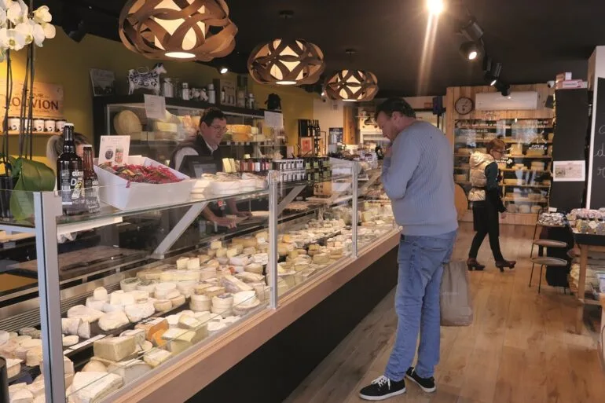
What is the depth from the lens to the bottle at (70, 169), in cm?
136.0
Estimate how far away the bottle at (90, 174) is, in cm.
138.0
